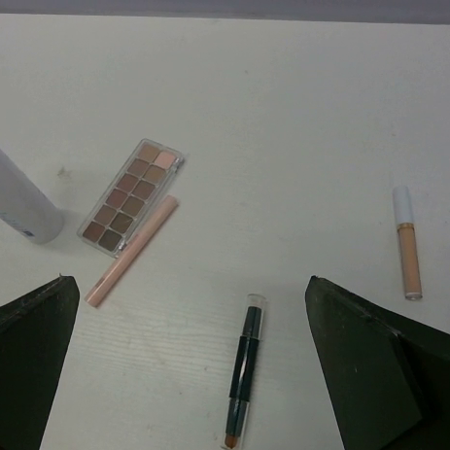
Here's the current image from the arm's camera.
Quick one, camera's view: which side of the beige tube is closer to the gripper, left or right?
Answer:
Left.
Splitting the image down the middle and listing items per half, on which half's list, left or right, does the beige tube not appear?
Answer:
Left.
